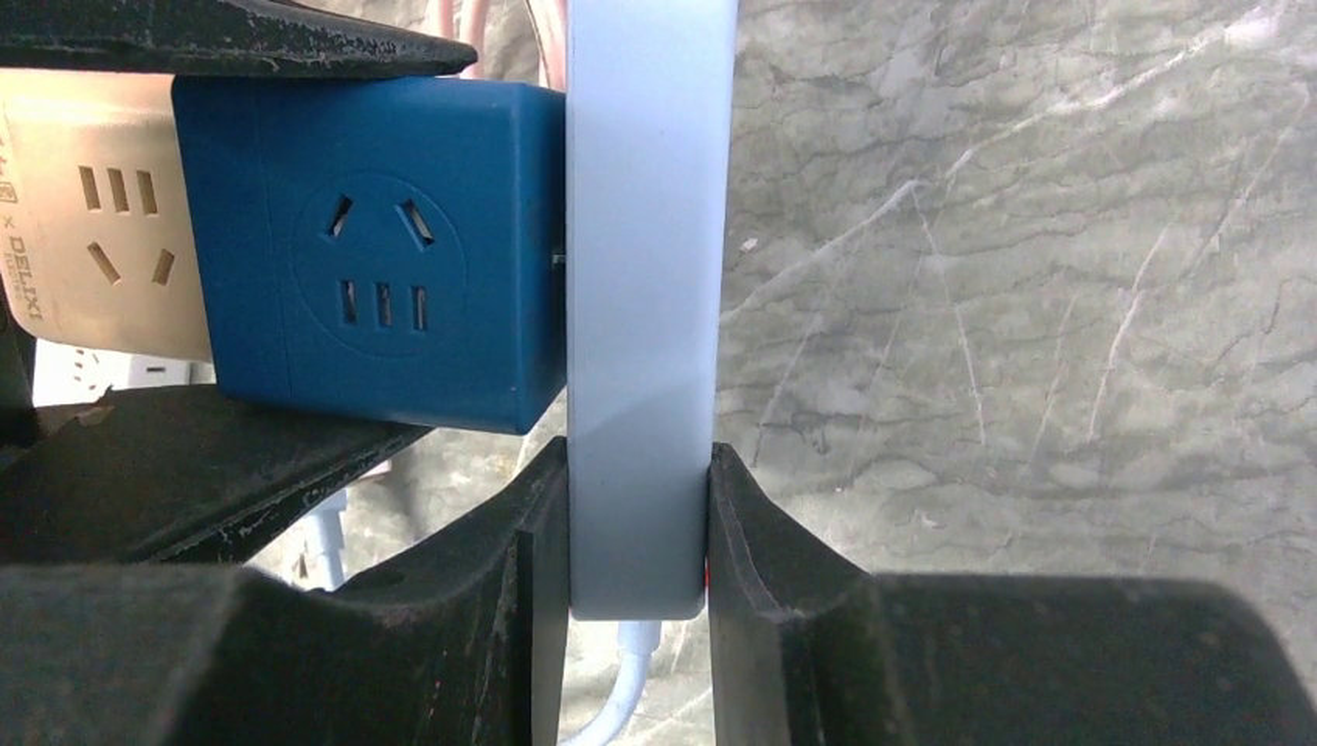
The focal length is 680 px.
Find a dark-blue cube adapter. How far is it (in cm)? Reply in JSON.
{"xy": [376, 185], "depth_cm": 10.5}
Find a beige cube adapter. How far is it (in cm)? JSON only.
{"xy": [103, 280], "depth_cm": 12.8}
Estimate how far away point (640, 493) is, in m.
0.124
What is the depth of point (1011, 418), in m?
0.165
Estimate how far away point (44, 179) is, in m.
0.123
